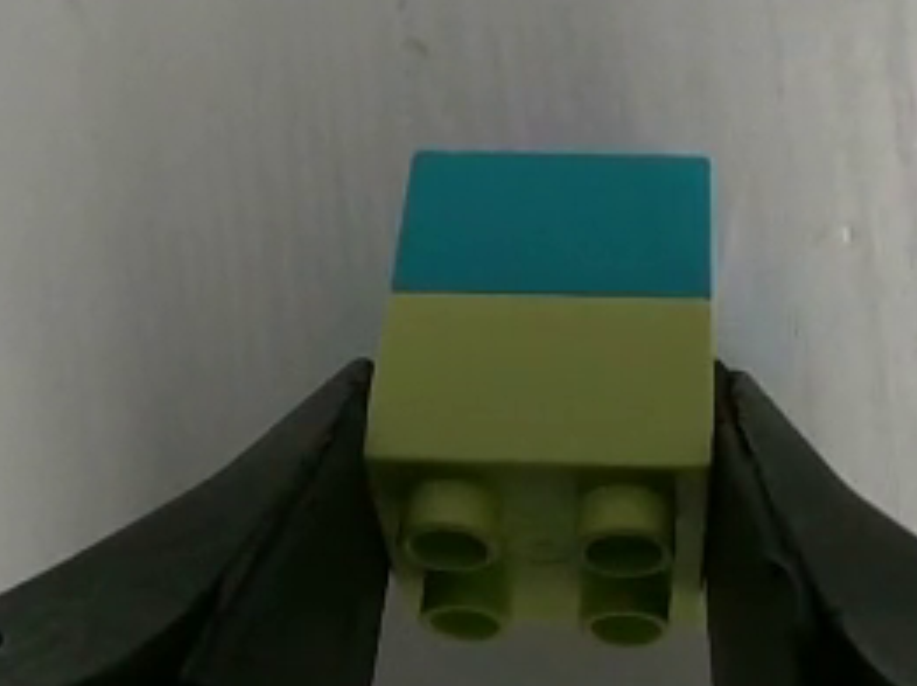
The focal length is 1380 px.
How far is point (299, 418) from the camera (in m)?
0.126
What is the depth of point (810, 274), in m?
0.168
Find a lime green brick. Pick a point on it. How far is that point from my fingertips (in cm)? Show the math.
Where the fingertips would meet: at (548, 400), depth ≈ 14.9 cm
Lime green brick: at (540, 435), depth ≈ 12.1 cm
Ahead = object depth - fingertip depth = 12.1 - 14.9 = -2.8 cm
Right of the fingertips ≈ 0.0 cm
Down from the fingertips ≈ 0.0 cm
Straight-line distance = sqrt(ahead^2 + right^2 + down^2) = sqrt((-2.8)^2 + 0.0^2 + 0.0^2) = 2.8 cm
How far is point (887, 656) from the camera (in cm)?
7.3
